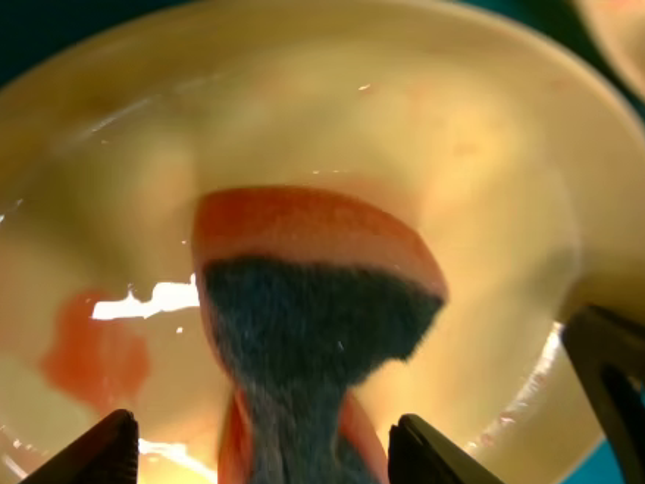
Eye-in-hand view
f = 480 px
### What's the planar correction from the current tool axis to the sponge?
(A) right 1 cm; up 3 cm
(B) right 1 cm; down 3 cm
A

